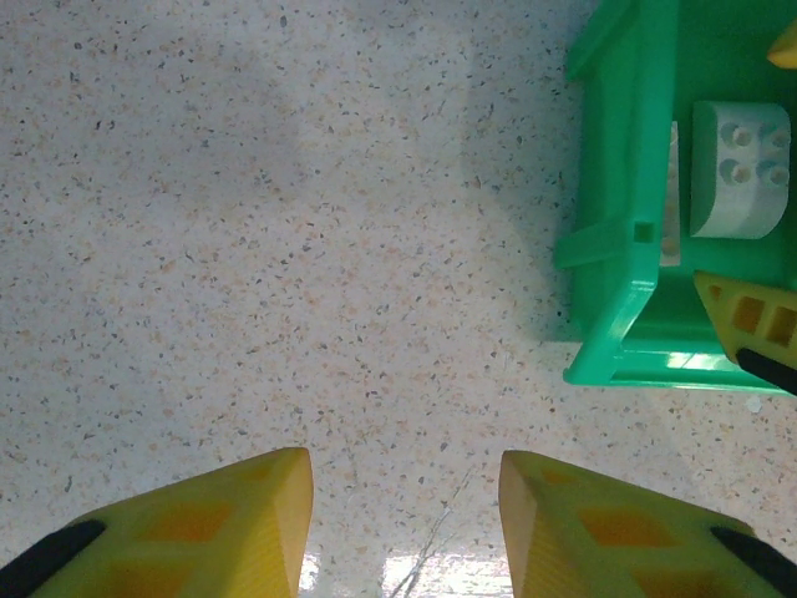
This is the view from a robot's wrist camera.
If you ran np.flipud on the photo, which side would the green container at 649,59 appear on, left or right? Right
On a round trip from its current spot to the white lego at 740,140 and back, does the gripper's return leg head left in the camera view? Yes
